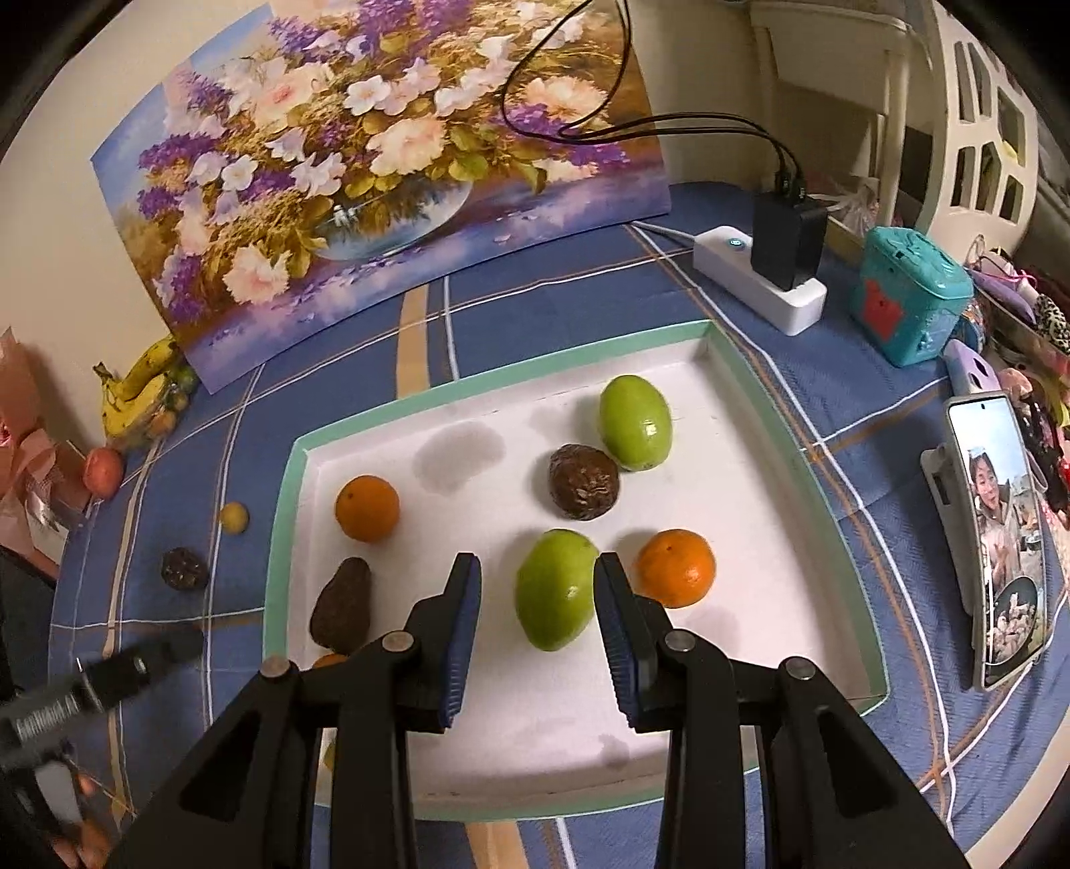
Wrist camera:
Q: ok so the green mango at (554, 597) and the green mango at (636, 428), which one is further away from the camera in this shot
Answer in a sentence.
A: The green mango at (636, 428) lies farther out.
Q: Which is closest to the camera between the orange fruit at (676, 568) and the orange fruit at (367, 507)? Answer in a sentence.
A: The orange fruit at (676, 568) is nearer the lens.
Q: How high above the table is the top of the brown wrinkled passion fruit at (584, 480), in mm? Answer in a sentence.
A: Its top is 29 mm up.
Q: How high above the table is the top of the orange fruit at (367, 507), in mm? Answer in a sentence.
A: Its top is 32 mm up.
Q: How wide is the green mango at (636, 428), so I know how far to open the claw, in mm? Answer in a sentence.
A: I'd put it at 36 mm.
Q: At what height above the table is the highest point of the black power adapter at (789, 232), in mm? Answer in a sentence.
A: Its top is 90 mm up.
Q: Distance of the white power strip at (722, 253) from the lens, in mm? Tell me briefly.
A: Estimated at 267 mm.
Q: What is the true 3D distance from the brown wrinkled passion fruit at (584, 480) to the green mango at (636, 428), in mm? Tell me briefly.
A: Best guess: 36 mm.
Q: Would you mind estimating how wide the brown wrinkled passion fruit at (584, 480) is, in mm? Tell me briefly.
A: 33 mm
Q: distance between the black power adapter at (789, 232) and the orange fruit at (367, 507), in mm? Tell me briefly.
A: About 304 mm, straight-line.
